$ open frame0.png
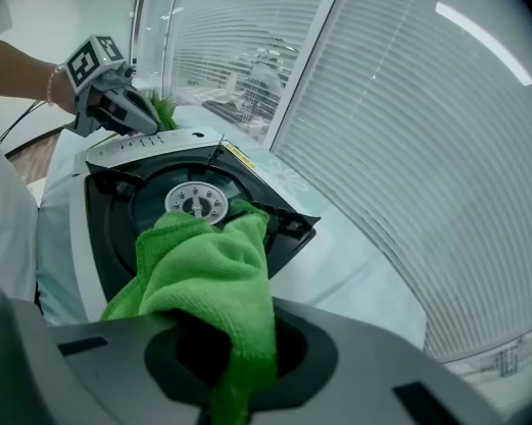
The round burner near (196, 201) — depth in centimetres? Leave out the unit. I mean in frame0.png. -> 16.3
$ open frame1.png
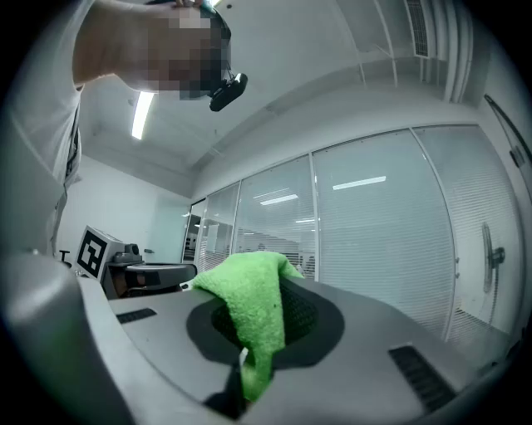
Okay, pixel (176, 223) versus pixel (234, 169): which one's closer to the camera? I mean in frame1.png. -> pixel (234, 169)
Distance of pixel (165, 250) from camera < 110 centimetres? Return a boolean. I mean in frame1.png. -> False
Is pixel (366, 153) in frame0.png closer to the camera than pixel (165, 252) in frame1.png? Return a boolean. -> True
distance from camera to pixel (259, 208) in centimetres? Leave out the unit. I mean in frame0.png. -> 17.2
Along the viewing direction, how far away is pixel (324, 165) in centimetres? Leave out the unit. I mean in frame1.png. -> 114.0
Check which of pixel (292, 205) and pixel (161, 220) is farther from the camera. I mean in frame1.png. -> pixel (161, 220)
